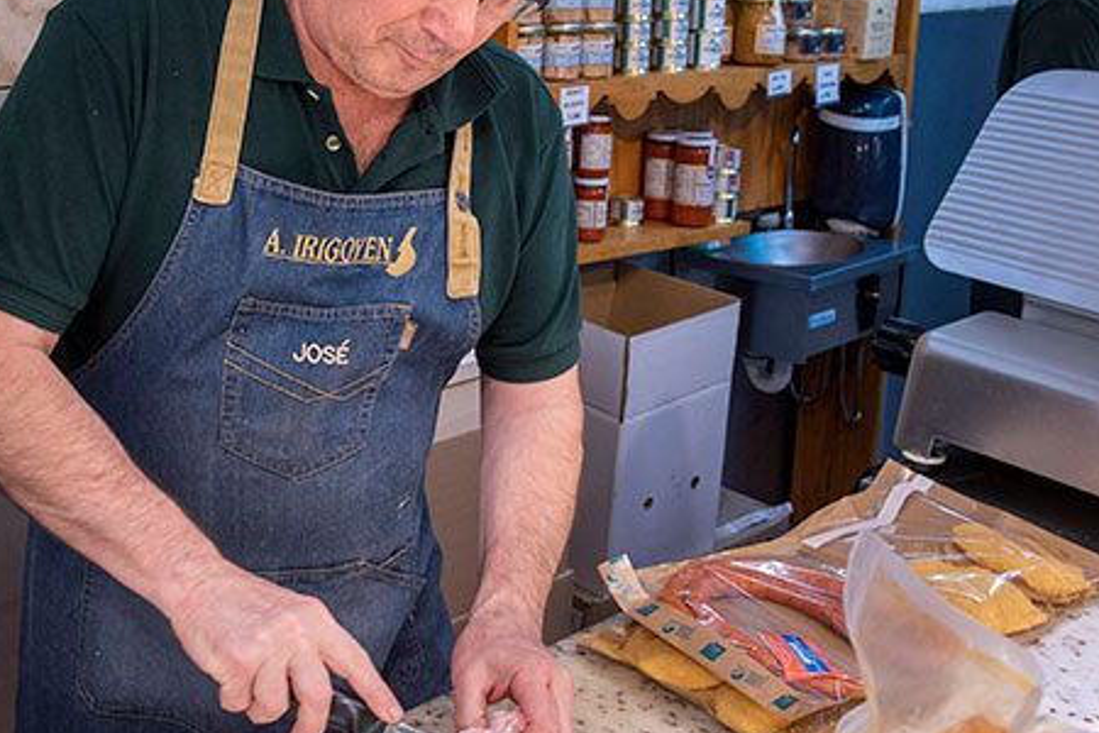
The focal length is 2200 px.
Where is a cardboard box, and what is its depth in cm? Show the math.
Pixel: (650, 416)
Endpoints: (638, 563), (663, 277)
Apparent size = sqrt((663 - 638)^2 + (563 - 277)^2) = 287 px
Real size: about 38.3 cm
Distance from the camera = focal length * real size / apparent size = 2200 * 38.3 / 287 = 293.6 cm
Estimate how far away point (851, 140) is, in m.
3.465
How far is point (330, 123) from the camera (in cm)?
162.8
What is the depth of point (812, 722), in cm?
153.6
